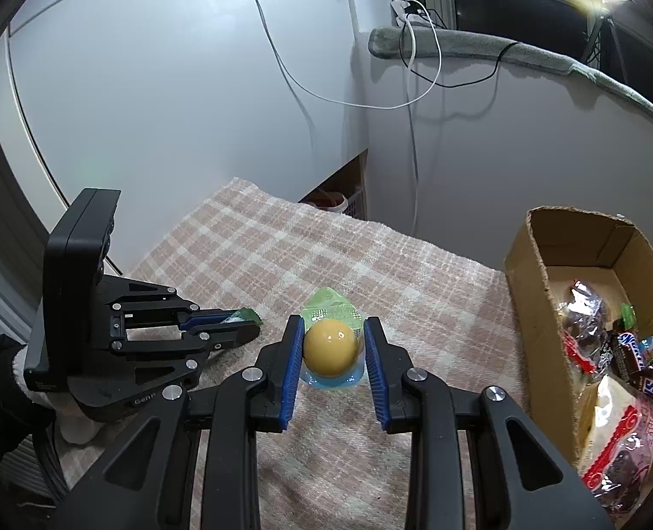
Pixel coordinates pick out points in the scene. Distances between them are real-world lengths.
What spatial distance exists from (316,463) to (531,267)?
18.2cm

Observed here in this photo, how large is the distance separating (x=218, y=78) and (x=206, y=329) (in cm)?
33.1

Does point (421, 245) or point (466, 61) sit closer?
point (421, 245)

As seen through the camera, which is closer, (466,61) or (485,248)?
(466,61)

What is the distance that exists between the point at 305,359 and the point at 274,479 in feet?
0.31

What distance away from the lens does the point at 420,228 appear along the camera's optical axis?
714 mm

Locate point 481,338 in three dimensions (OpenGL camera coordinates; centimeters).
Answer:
(11.0, -5.4, -16.1)

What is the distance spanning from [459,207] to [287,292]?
538 millimetres

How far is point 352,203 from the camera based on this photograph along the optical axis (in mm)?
738

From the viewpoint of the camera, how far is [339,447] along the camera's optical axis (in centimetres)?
13.3

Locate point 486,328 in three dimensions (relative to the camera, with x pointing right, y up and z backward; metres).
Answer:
(0.117, -0.047, -0.165)

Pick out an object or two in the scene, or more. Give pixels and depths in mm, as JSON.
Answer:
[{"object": "cloth", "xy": [372, 265], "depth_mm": 222}, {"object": "green packet", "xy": [242, 316], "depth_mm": 191}, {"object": "jelly cup", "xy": [330, 346], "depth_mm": 109}]

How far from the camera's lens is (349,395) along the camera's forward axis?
15.6 centimetres

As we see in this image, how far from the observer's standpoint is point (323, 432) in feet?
0.46

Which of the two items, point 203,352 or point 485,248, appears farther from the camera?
point 485,248

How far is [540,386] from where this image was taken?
0.11 metres

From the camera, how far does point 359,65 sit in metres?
0.48

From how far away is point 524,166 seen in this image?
0.40 metres
